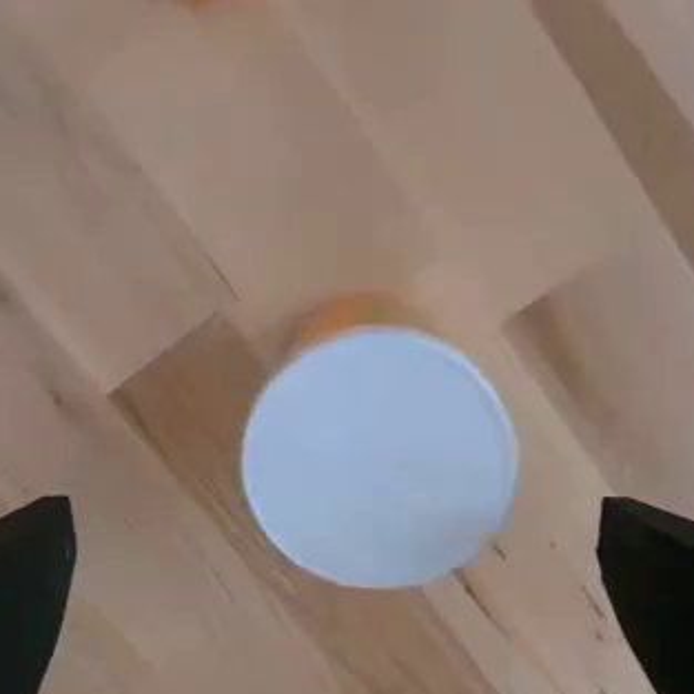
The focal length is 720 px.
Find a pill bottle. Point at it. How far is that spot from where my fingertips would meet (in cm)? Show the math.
Where the fingertips would meet: at (346, 523), depth ≈ 10.9 cm
Pill bottle: at (378, 453), depth ≈ 11.5 cm
Ahead = object depth - fingertip depth = 11.5 - 10.9 = 0.6 cm
Right of the fingertips ≈ 0.6 cm
Down from the fingertips ≈ -1.0 cm
Total distance = √(ahead² + right² + down²) = √(0.6² + 0.6² + (-1.0)²) = 1.3 cm
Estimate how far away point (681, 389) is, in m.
0.18
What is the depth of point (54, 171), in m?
0.17
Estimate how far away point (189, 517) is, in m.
0.20
